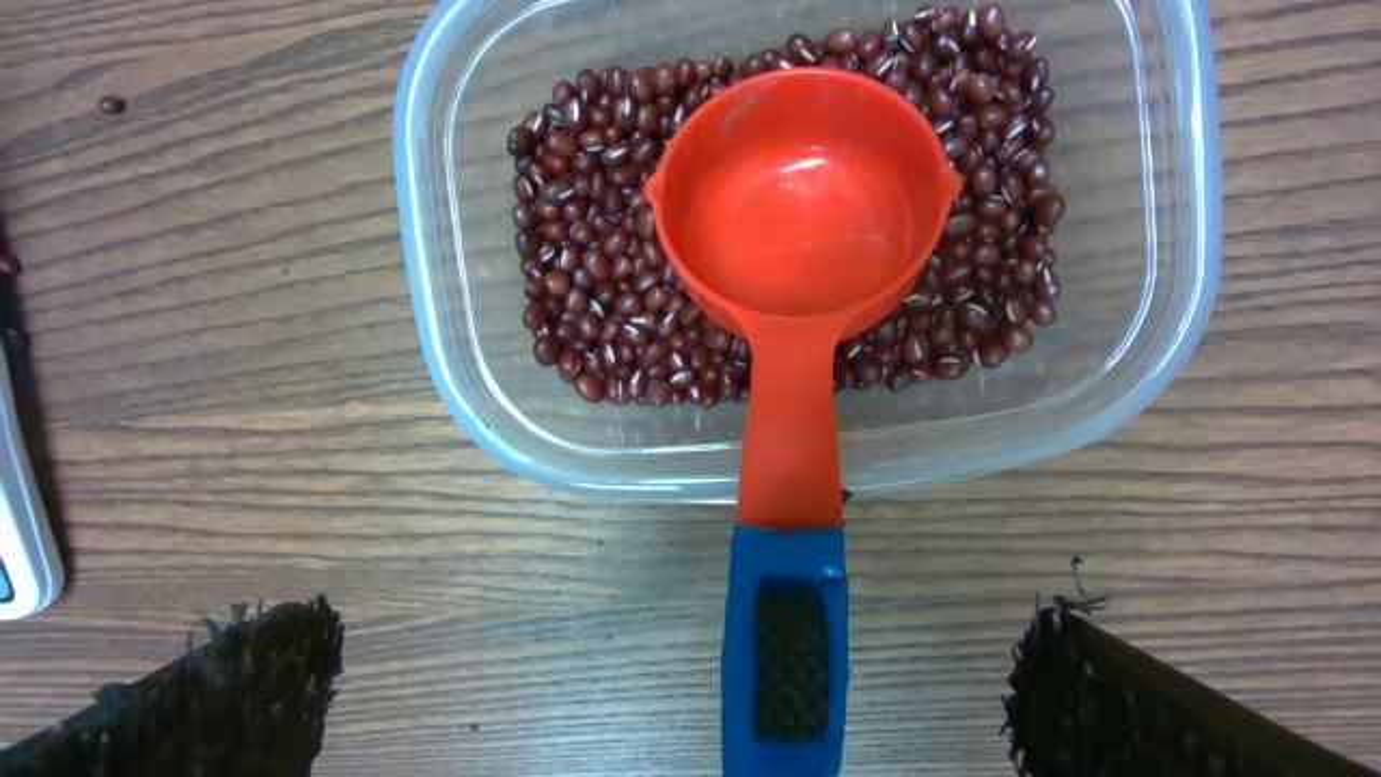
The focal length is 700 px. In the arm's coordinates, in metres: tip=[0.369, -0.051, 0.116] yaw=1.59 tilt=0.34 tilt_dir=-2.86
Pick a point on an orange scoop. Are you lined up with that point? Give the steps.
Orange scoop: pixel (803, 186)
Spot straight below the gripper: (724, 459)
Error right in the image ≈ 0.020 m
Error up in the image ≈ 0.076 m
Image right, in the arm's axes = (cos(yaw), sin(yaw)) = (cos(1.59), sin(1.59)) = (-0.019, 1.000)
Image up, in the arm's axes = (-sin(yaw), cos(yaw)) = (-1.000, -0.019)
Move = error right × image right + error up × image up = 0.020 × (-0.019, 1.000) + 0.076 × (-1.000, -0.019) = (-0.076, 0.019) m
New position = tip + move = (0.369, -0.051) + (-0.076, 0.019) = (0.293, -0.032) m
Length of the move = √((-0.076)² + 0.019²) = 0.078 m
Lined up (within 0.02 m)? 0.078 ≥ 0.02, so no
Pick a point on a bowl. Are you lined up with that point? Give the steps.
Bowl: pixel (941, 432)
Spot straight below the gripper: (724, 459)
Error right in the image ≈ 0.048 m
Error up in the image ≈ 0.020 m
Image right, in the arm's axes = (cos(yaw), sin(yaw)) = (cos(1.59), sin(1.59)) = (-0.019, 1.000)
Image up, in the arm's axes = (-sin(yaw), cos(yaw)) = (-1.000, -0.019)
Move = error right × image right + error up × image up = 0.048 × (-0.019, 1.000) + 0.020 × (-1.000, -0.019) = (-0.021, 0.048) m
New position = tip + move = (0.369, -0.051) + (-0.021, 0.048) = (0.348, -0.003) m
Length of the move = √((-0.021)² + 0.048²) = 0.052 m
Lined up (within 0.02 m)? 0.052 ≥ 0.02, so no
